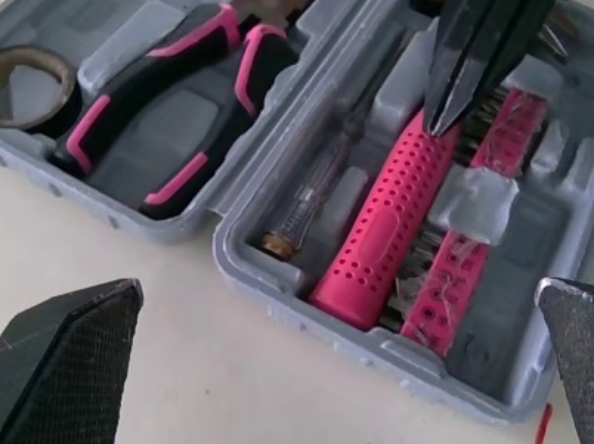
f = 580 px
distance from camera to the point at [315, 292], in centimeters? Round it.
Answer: It's 20 cm away.
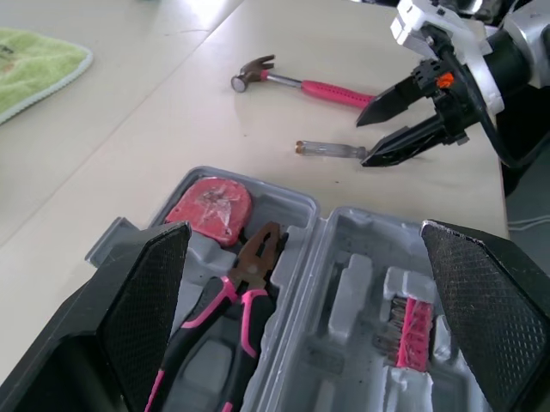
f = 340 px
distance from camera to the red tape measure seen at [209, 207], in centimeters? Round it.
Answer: It's 27 cm away.
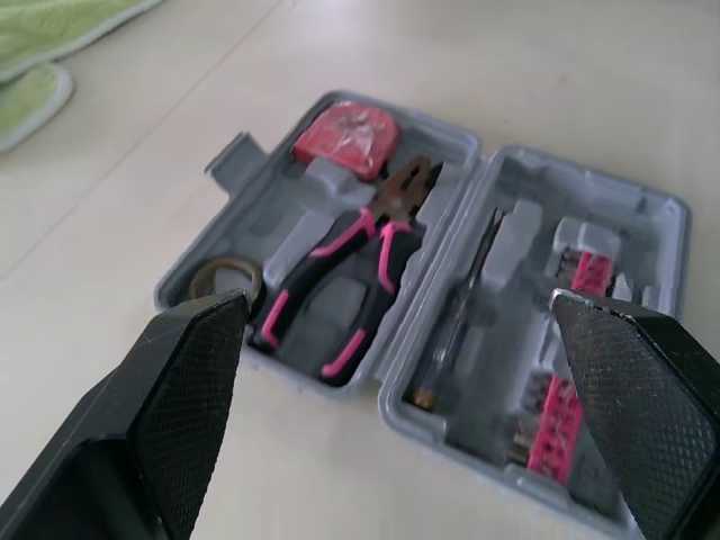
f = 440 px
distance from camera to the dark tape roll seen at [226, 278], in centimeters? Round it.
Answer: It's 25 cm away.
